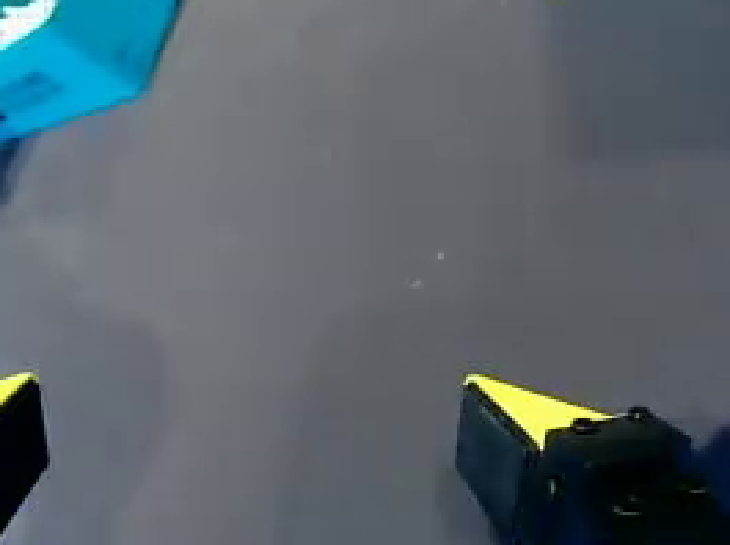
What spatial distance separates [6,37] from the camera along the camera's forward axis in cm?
57.7

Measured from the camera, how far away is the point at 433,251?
346 millimetres

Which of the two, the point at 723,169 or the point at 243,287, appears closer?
the point at 723,169

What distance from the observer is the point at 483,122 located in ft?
1.169

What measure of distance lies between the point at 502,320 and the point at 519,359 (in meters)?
0.024

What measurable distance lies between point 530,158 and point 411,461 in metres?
0.185

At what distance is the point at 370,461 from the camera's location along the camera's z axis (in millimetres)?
320

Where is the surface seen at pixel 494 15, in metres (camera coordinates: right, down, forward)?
(0.098, -0.177, 0.377)

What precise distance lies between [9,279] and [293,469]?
1.439ft

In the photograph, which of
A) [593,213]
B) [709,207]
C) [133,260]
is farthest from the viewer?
[133,260]

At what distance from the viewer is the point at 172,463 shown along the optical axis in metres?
0.381

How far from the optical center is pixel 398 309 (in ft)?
1.133

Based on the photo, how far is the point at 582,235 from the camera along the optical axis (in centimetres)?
30.5

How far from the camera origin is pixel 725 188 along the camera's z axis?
0.270m

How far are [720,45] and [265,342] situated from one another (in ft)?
1.143

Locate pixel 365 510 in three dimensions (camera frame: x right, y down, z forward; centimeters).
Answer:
(0.5, 13.6, 31.1)

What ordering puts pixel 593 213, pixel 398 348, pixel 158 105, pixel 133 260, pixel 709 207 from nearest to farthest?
pixel 709 207
pixel 593 213
pixel 398 348
pixel 133 260
pixel 158 105

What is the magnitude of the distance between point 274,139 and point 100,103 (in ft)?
0.890

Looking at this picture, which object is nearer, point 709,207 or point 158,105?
point 709,207

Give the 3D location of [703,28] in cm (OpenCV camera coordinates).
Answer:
(22.0, -13.7, 29.5)

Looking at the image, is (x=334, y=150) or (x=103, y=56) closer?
(x=334, y=150)

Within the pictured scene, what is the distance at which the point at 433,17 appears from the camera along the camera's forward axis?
402mm

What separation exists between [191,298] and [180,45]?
11.73 inches
